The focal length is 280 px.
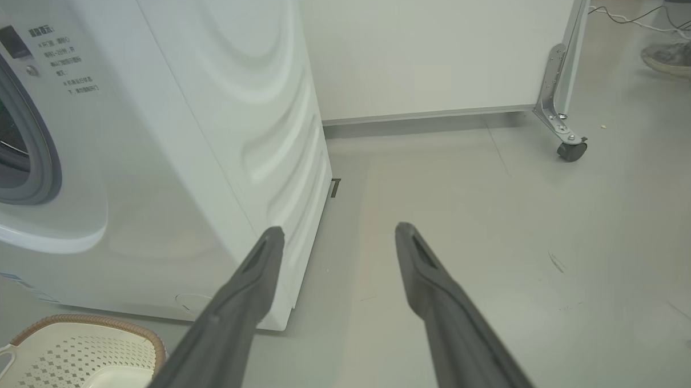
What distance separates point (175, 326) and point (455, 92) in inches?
35.29

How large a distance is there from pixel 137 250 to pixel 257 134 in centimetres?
21.4

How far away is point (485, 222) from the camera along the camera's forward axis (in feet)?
2.016

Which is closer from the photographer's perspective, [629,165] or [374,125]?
[629,165]

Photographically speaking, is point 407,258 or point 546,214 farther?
point 546,214

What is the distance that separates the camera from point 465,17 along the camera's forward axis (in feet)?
2.284

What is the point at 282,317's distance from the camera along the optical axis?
45.0 cm

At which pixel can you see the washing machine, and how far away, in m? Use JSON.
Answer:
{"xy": [204, 134], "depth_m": 0.277}

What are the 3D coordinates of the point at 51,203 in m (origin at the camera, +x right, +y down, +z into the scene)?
(-0.384, 0.013, 0.343)

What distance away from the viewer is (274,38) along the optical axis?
1.371ft

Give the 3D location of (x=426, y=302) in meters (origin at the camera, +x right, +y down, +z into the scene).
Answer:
(0.023, 0.031, 0.081)

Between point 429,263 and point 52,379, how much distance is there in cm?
66.7

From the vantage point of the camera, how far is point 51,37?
17.3cm

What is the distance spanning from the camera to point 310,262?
59.7 centimetres

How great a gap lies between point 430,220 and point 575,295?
0.287m

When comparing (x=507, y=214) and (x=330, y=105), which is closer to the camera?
(x=507, y=214)

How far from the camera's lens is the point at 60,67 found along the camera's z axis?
0.187 metres

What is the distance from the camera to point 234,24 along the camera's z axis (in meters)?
0.319
